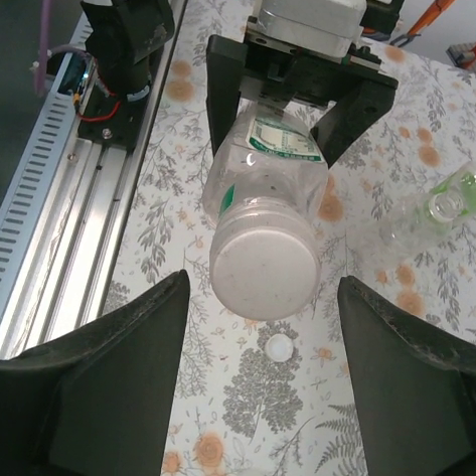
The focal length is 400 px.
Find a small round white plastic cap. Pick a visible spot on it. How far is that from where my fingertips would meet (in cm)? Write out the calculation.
Where the fingertips would meet: pixel (262, 284), depth ≈ 14.9 cm
Small round white plastic cap: pixel (279, 345), depth ≈ 45.9 cm
Forward = object depth - fingertip depth = 45.9 - 14.9 = 31.0 cm
Right of the fingertips ≈ 1.5 cm
Down from the fingertips ≈ 11.2 cm
Distance = sqrt(forward^2 + right^2 + down^2) = sqrt(31.0^2 + 1.5^2 + 11.2^2) = 33.0 cm
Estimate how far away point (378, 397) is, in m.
0.10
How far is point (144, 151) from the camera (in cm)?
51.5
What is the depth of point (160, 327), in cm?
10.9
